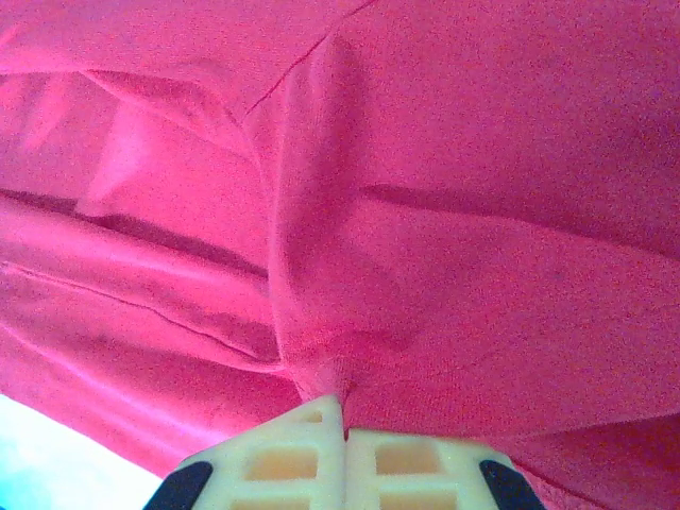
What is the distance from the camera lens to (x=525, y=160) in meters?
0.092

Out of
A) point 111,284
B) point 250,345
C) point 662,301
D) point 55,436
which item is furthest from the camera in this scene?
point 55,436

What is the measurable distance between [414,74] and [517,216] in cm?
4.1

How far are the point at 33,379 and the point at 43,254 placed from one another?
0.266ft

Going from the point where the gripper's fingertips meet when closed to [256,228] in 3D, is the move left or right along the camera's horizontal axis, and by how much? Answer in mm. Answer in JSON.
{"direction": "left", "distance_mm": 29}

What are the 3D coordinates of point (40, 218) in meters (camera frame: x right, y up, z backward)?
(-0.138, 0.019, -0.191)

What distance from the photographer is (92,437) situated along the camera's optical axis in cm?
20.6

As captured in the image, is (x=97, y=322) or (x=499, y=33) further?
(x=97, y=322)

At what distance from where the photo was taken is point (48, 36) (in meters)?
0.158

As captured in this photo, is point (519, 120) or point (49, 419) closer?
point (519, 120)

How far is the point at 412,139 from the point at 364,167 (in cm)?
1.4

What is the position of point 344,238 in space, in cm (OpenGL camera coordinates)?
(0.1, 0.6, -11.2)

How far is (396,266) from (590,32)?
0.063 m

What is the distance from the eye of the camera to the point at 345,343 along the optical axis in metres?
0.106

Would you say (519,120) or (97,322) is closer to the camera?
(519,120)

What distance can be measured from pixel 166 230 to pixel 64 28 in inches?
3.26

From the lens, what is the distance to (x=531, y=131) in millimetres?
90

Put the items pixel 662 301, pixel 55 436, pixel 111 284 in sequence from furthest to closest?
pixel 55 436
pixel 111 284
pixel 662 301

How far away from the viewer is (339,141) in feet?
0.350

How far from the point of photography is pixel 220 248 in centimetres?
15.0

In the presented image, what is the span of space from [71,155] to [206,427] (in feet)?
0.437

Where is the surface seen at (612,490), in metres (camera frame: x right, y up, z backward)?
(0.060, -0.051, -0.091)

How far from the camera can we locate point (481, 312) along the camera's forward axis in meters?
0.095

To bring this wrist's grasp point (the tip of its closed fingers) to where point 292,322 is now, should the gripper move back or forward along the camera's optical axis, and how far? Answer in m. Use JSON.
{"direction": "forward", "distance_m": 0.021}

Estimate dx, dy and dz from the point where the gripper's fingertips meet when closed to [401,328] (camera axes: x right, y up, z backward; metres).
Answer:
(0.014, 0.018, -0.009)

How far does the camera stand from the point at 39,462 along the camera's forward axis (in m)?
0.261

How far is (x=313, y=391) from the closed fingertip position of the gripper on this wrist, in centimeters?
1.4
